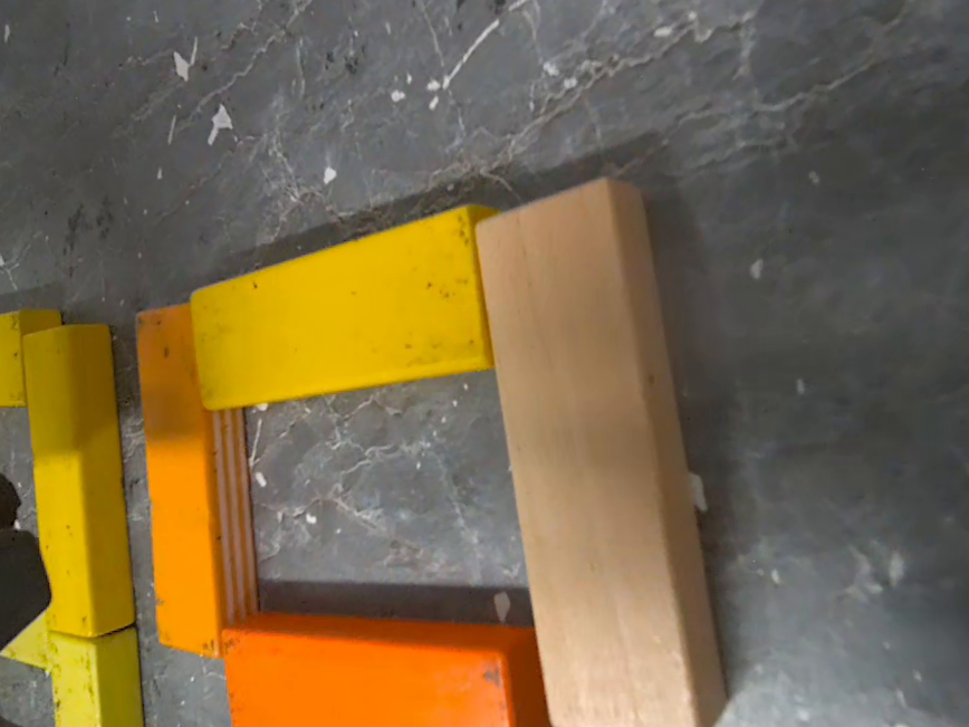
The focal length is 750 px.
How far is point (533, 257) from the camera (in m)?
0.136
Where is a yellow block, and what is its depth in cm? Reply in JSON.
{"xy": [368, 314], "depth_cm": 15.9}
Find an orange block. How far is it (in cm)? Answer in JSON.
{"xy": [391, 700], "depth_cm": 16.1}
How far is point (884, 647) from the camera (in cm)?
11.9
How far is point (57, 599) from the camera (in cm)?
24.1
